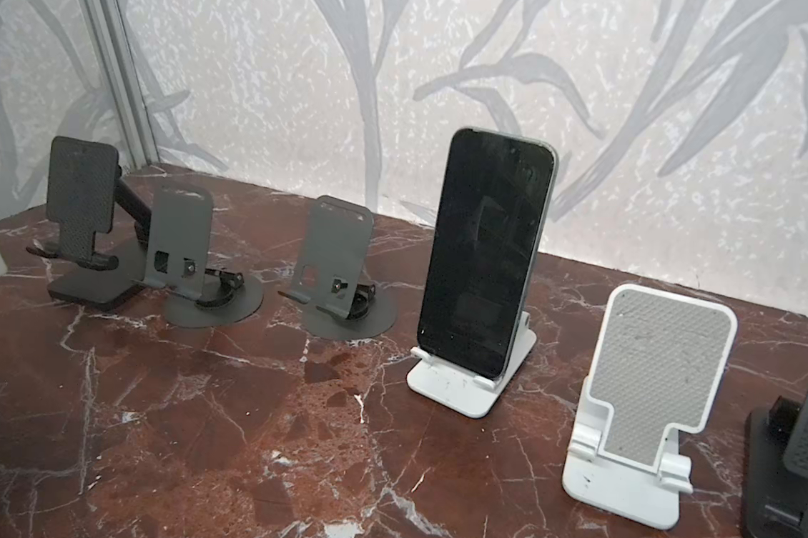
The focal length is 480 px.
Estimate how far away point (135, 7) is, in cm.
64.0
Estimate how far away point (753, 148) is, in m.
0.45
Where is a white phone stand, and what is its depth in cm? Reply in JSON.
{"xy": [650, 386], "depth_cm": 27.4}
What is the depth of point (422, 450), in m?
0.32
